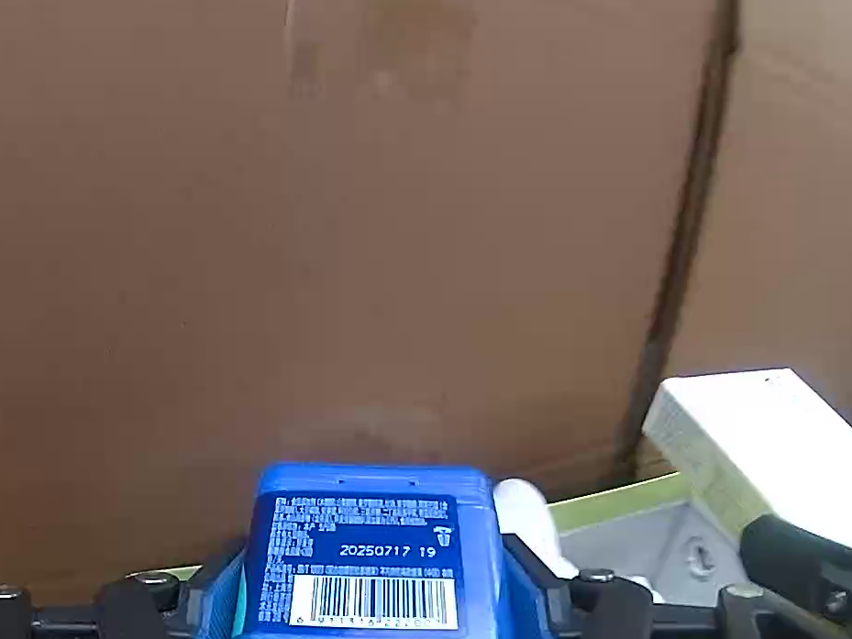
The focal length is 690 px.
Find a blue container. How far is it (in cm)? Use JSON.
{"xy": [370, 611], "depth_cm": 10.7}
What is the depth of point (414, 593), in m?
0.110
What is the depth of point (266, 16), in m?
0.174
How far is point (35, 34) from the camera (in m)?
0.147
